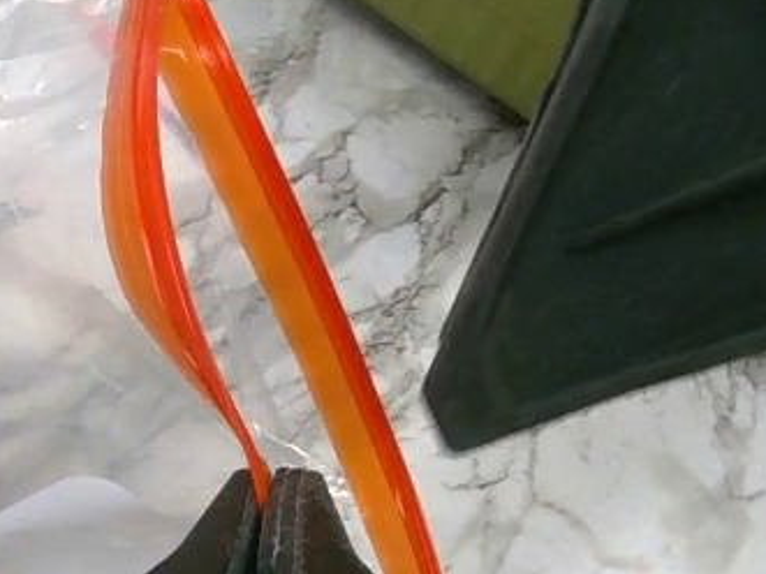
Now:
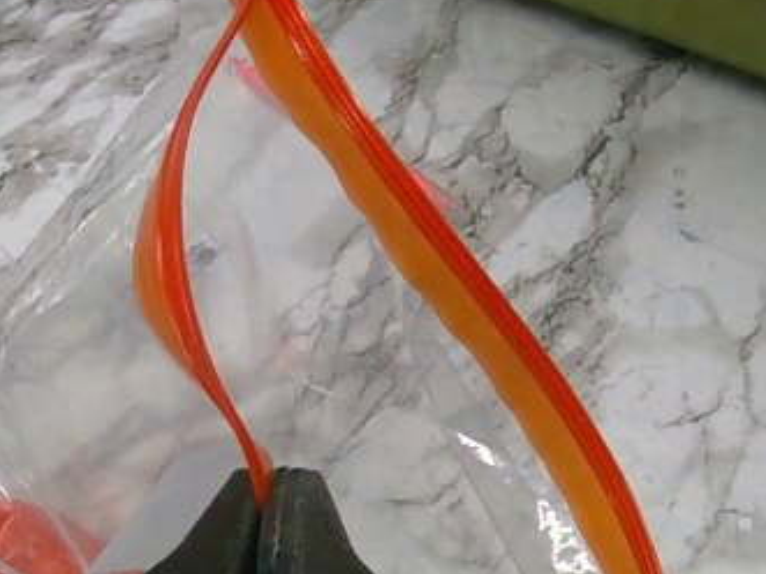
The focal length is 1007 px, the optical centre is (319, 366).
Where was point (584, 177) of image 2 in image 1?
[415, 223]
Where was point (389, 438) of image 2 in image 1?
[180, 452]
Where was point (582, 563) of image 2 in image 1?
out of view
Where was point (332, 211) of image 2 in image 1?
hidden
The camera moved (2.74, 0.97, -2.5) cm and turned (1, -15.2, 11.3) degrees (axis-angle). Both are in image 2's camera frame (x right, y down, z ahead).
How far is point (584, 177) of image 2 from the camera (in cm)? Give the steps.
Same point in image 1: (415, 223)
Lens distortion: small
Corrected for the turn = (415, 223) rotated by (-1, 15.2, -11.3) degrees = (665, 189)
Disparity in x = 665 - 584 = 81 px
Pixels from centre = 665 - 319 = 346 px
Depth = (focal length * move right - pixels from centre * move ahead) / disparity = (1007 * 2.74 - 346 * (-2.5)) / 81 = (2759.18 - (-865)) / 81 = 3624.18 / 81 = 44.7 cm
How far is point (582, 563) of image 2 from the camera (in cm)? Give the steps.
Same point in image 1: out of view, so can't triangulate
Depth ≈ 35.8 cm
